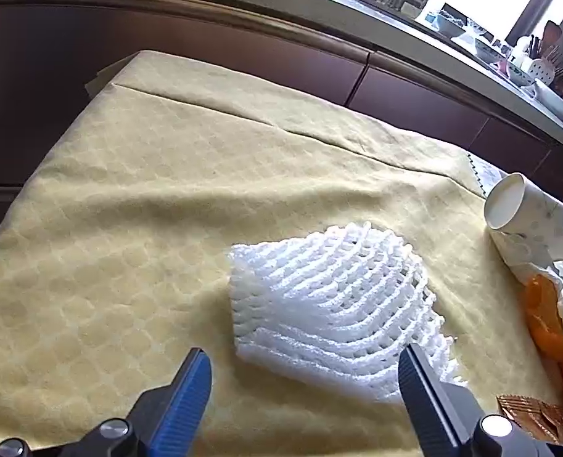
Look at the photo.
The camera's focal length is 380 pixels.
- quick q: the paper cup @ (534, 224) under 5.7 inches from the cam? Return JSON.
- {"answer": false}
- quick q: the brown foil wrapper @ (537, 416) under 3.7 inches from the cam? Return JSON.
- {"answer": false}
- quick q: the yellow tablecloth @ (152, 203) under 14 inches from the cam? Return JSON.
- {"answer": true}
- quick q: the spot at pixel (489, 186) under 7 inches from the cam? Return JSON.
- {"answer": false}
- quick q: the spot at pixel (288, 116) under 7 inches from the cam? Return JSON.
- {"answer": false}
